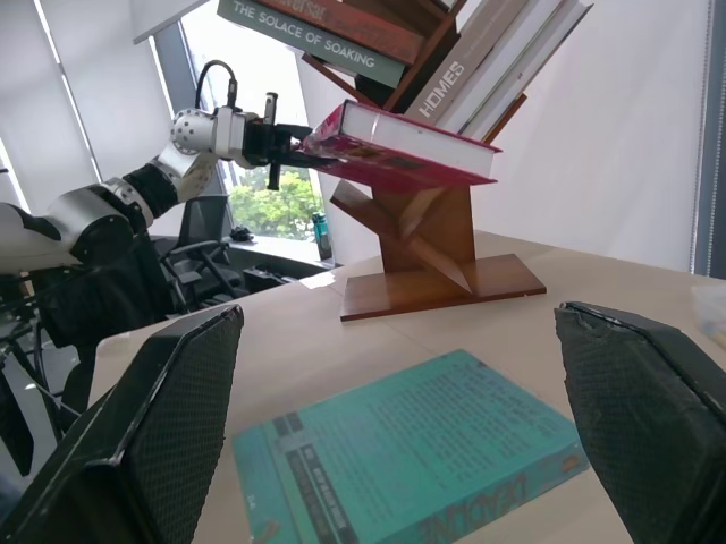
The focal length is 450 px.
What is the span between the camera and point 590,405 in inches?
3.40

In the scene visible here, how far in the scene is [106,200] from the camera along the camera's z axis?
1.504 ft

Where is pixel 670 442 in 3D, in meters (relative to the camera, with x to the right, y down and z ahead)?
(0.045, 0.024, 0.064)

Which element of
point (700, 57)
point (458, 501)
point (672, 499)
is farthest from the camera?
point (700, 57)

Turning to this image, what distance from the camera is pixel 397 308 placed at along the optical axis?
2.014ft

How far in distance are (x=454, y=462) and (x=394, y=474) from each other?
0.137 ft

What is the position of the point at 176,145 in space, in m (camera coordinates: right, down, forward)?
(-0.202, -0.146, 0.507)

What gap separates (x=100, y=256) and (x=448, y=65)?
0.438 meters

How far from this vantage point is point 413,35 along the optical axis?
50.9cm

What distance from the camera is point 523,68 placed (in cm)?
51.7

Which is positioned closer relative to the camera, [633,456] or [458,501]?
[633,456]

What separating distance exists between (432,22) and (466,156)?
250 mm

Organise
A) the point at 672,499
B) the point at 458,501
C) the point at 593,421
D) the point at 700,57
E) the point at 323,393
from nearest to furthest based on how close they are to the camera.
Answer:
the point at 672,499 < the point at 593,421 < the point at 458,501 < the point at 323,393 < the point at 700,57

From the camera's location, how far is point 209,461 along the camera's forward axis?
80mm

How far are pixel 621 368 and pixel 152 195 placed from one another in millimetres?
506

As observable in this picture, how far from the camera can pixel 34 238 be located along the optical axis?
0.407m

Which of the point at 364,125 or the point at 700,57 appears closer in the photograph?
the point at 364,125

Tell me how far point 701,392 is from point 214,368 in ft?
0.257

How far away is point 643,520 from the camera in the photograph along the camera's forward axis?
0.070 metres

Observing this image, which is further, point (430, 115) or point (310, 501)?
point (430, 115)

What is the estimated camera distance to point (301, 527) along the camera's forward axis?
0.924 ft

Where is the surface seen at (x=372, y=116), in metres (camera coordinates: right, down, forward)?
(0.014, -0.127, 0.360)

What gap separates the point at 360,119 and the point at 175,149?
0.847ft
